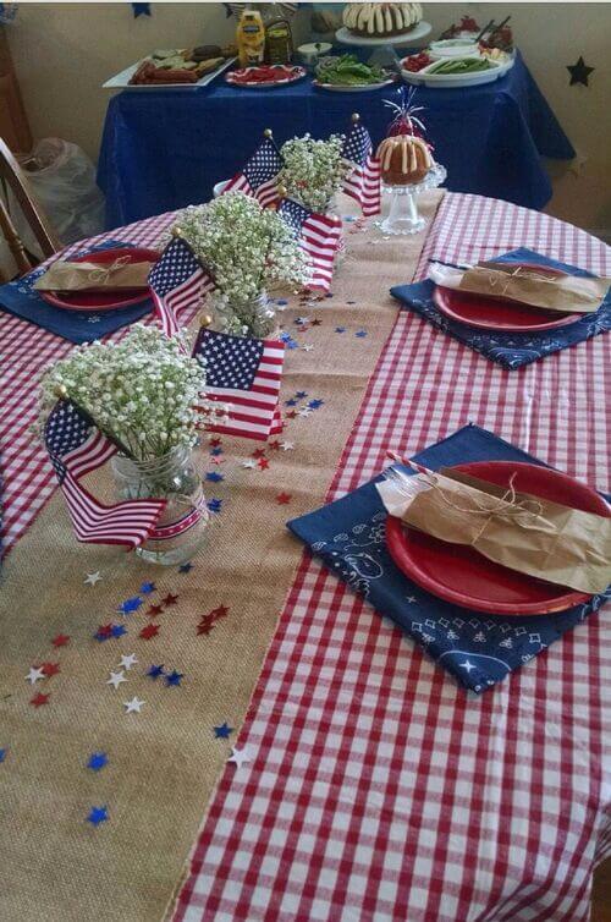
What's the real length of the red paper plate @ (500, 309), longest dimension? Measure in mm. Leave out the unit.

253

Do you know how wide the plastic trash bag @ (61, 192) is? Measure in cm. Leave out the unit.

32.3

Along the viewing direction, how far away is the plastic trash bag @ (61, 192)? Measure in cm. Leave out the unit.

376.0

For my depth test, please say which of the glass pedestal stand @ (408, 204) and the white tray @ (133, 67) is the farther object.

white tray

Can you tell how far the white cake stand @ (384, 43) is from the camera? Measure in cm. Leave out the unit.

324.9

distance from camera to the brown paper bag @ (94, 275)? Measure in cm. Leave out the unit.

225.6

